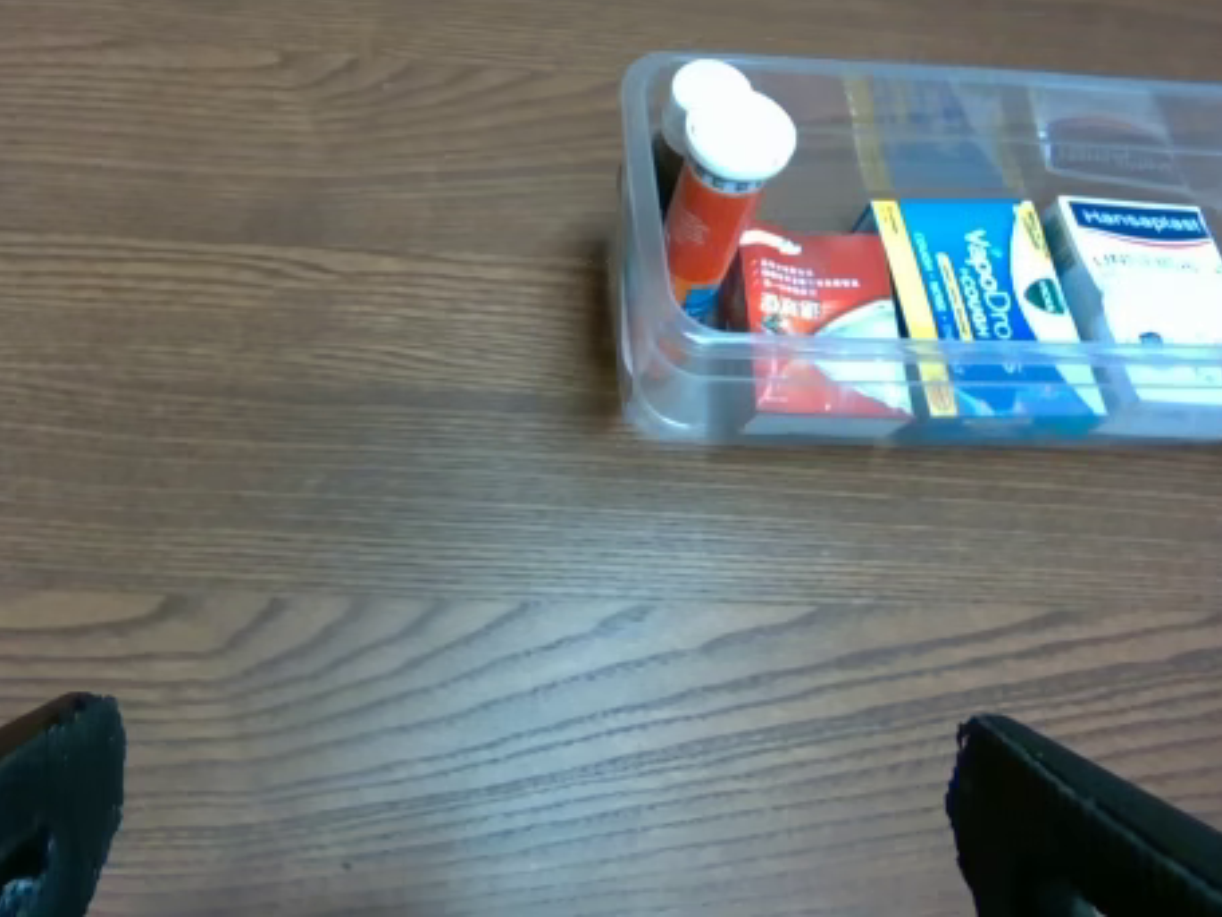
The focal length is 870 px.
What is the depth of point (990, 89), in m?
0.351
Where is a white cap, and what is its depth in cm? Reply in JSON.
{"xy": [740, 135], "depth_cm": 26.6}
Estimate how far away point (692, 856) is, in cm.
30.7
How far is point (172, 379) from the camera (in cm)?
36.0
